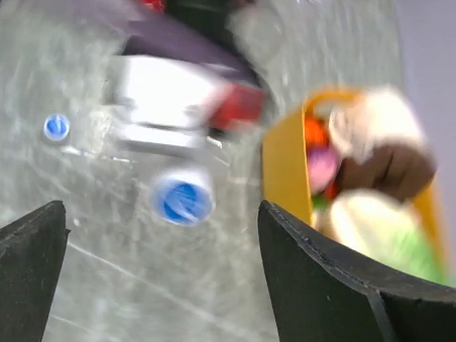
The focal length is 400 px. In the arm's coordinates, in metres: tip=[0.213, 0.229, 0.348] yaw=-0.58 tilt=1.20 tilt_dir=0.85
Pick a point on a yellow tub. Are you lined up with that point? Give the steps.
Yellow tub: at (282, 148)
Going straight down, the gripper lands at: (72, 258)
Gap right in the image: about 0.249 m
Gap up in the image: about 0.143 m
Image right, in the arm's axes = (cos(yaw), sin(yaw)) = (cos(-0.58), sin(-0.58)) = (0.836, -0.548)
Image up, in the arm's axes = (-sin(yaw), cos(yaw)) = (0.548, 0.836)
Move = gap right * image right + gap up * image up = 0.249 * (0.836, -0.548) + 0.143 * (0.548, 0.836) = (0.287, -0.017) m
Target = tip + move = (0.213, 0.229) + (0.287, -0.017) = (0.500, 0.212) m
Distance to move = sqrt(0.287^2 + (-0.017)^2) = 0.288 m
Lined up (within 0.02 m)? 0.288 >= 0.02, so no
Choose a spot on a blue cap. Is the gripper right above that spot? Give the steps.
Blue cap: at (57, 124)
Going straight down, the gripper lands at: (72, 258)
Gap right in the image: about -0.033 m
Gap up in the image: about 0.156 m
Image right, in the arm's axes = (cos(yaw), sin(yaw)) = (cos(-0.58), sin(-0.58)) = (0.836, -0.548)
Image up, in the arm's axes = (-sin(yaw), cos(yaw)) = (0.548, 0.836)
Move = gap right * image right + gap up * image up = -0.033 * (0.836, -0.548) + 0.156 * (0.548, 0.836) = (0.058, 0.149) m
Target = tip + move = (0.213, 0.229) + (0.058, 0.149) = (0.271, 0.378) m
Distance to move = sqrt(0.058^2 + 0.149^2) = 0.160 m
Lined up (within 0.02 m)? 0.160 >= 0.02, so no
